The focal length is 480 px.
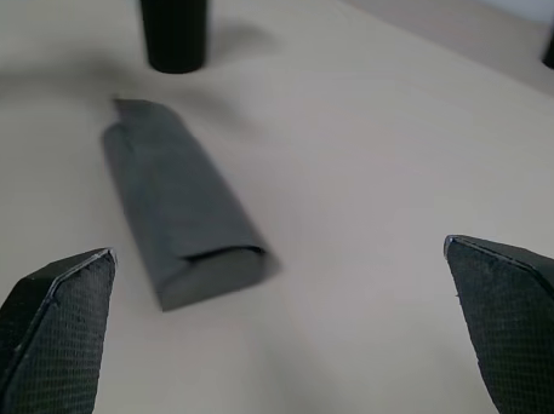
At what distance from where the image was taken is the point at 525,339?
77 millimetres

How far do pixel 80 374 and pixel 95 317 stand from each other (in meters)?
0.013

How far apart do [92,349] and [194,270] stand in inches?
5.52

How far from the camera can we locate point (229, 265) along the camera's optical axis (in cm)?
23.3

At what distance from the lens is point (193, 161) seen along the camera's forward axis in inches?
11.49

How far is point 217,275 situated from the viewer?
233 mm

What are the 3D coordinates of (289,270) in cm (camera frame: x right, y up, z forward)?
(0.6, -3.5, 26.1)

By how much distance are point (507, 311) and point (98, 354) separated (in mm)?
72

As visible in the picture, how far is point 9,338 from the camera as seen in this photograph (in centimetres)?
6.0

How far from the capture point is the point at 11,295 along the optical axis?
2.68 inches

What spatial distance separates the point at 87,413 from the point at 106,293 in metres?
0.024

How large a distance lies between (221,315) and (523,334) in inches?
6.76

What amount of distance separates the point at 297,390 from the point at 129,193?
150 mm

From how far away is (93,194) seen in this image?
0.986 feet

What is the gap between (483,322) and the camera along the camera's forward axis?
90mm

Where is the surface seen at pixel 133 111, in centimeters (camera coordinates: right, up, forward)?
(-9.7, 6.4, 32.3)

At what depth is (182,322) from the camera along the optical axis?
0.227m

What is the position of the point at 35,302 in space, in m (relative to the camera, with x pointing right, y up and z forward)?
(-0.035, -0.014, 0.066)
